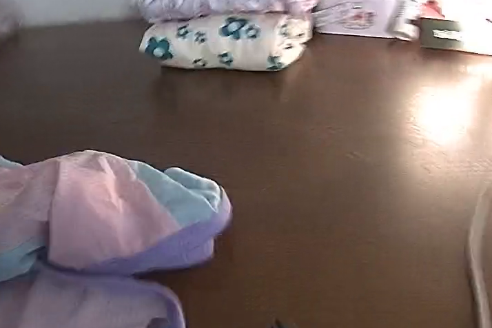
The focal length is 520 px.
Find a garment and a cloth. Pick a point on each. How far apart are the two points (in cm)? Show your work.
Garment: at (5, 260), depth ≈ 24.5 cm
Cloth: at (269, 42), depth ≈ 45.2 cm
Gap in the image plane ≈ 23.5 cm
Depth gap = 45.2 - 24.5 = 20.7 cm
Total distance = √(gap in the image plane² + depth gap²) = √(23.5² + 20.7²) = 31.3 cm
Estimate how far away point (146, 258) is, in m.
0.246
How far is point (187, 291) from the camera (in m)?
0.248
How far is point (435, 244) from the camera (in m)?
0.259
